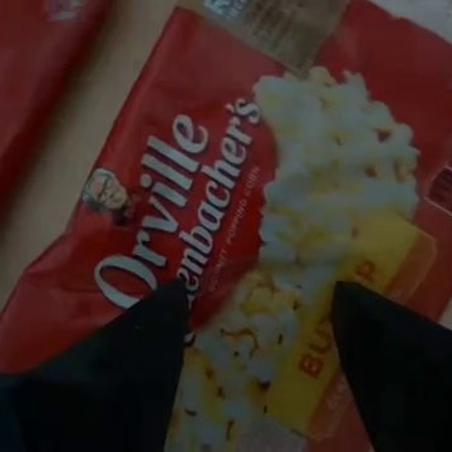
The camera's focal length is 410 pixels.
Q: Relative to the gripper's current aim, how far over and up or down is the red bag seen at (333,124)? [millimetres] Number only. Count right and up as positive.
A: [18, 45]
Q: Along the approach direction, how far must the gripper still advance to reach the red bag seen at (333,124)? [millimetres] Number only.
A: 11
